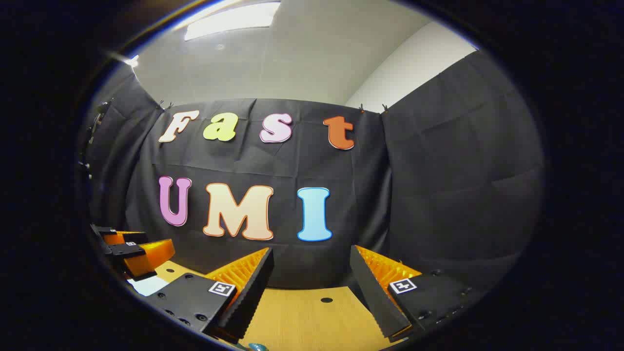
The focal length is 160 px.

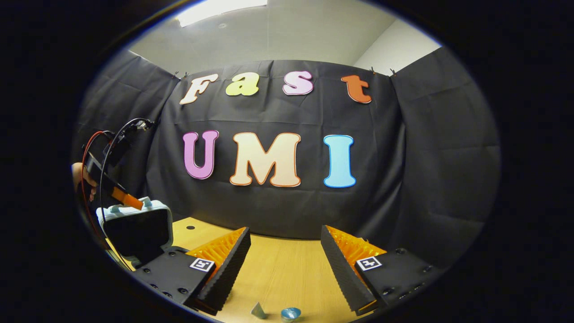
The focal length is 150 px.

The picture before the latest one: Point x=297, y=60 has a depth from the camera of 62.2in.
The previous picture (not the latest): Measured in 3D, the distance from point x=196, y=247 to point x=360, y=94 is 99.9in.
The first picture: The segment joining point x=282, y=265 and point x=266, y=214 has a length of 12.3in.
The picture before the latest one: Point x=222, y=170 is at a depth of 30.1in.
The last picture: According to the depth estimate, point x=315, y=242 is 26.8in from the camera.
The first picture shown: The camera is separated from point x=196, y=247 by 23.5in.
